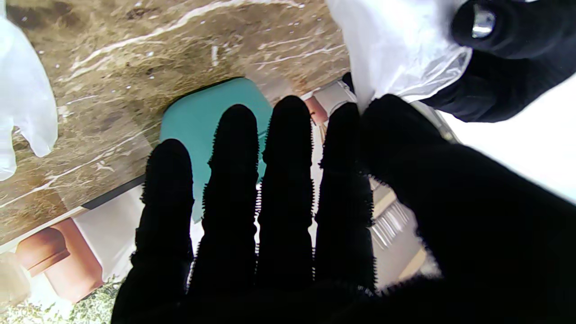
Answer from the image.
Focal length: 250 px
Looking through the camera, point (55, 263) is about 477 millimeters away.
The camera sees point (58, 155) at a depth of 271 millimeters.
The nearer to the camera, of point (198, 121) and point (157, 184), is point (157, 184).
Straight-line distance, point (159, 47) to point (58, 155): 178 millimeters.
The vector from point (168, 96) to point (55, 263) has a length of 453 millimeters.
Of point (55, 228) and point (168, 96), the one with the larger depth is point (55, 228).
